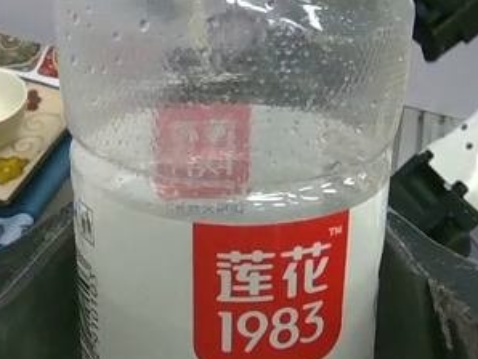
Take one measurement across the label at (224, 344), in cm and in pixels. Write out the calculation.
Physical span ≈ 4.8 cm
Endpoints: (82, 339), (370, 351)
Apparent span = √((370 - 82)² + (351 - 339)²) = 288 px
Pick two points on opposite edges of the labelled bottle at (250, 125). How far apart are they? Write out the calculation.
Physical span ≈ 5.0 cm
Endpoints: (69, 125), (396, 125)
Apparent span = 396 - 69 = 327 px
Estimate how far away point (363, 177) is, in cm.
9.1
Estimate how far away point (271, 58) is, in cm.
8.2
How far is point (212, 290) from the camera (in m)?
0.087
